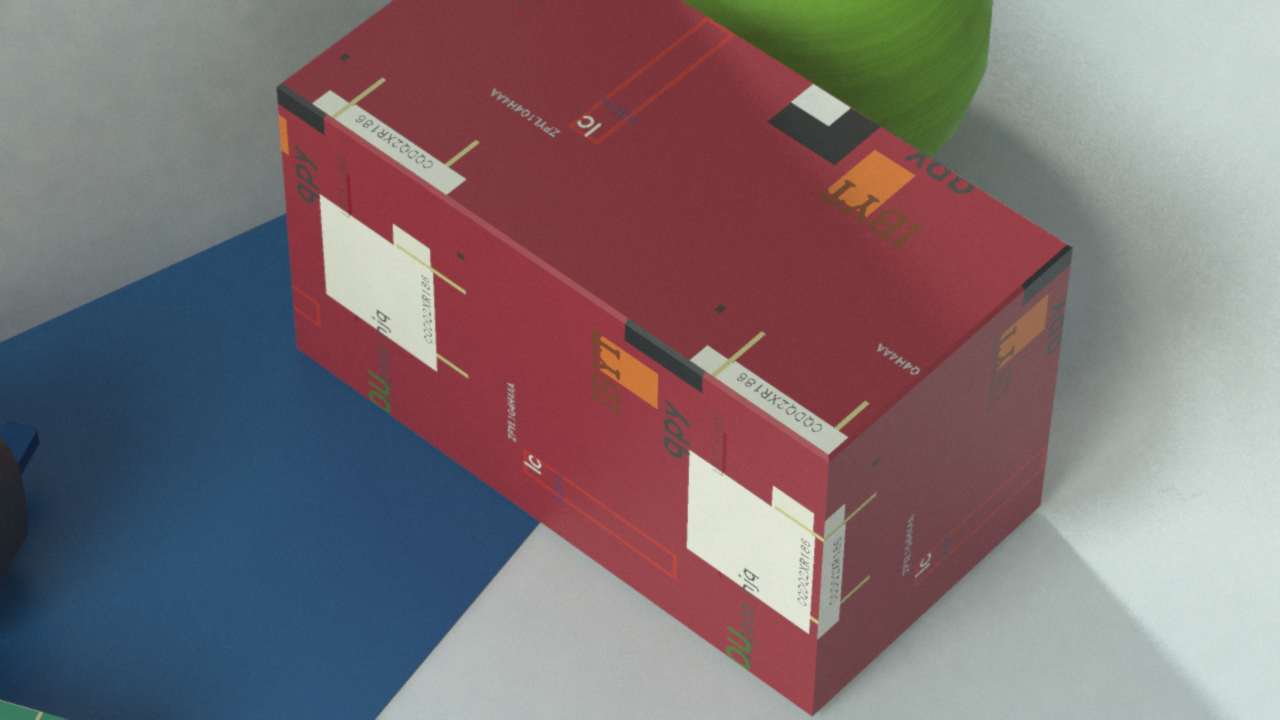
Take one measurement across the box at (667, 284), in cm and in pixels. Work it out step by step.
Actual size ≈ 15.2 cm
Opposite edges: (332, 45), (1011, 531)
Size in the image = √((1011 - 332)² + (531 - 45)²) = 835 px
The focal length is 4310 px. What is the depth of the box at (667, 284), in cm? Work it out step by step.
Depth = focal length × actual size / size in the image = 4310 × 15.2 / 835 = 78.5 cm
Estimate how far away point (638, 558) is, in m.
0.773
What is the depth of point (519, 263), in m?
0.741
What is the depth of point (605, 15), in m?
0.776
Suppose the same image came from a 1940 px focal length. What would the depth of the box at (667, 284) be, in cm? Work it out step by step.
Depth = focal length × actual size / size in the image = 1940 × 15.2 / 835 = 35.3 cm
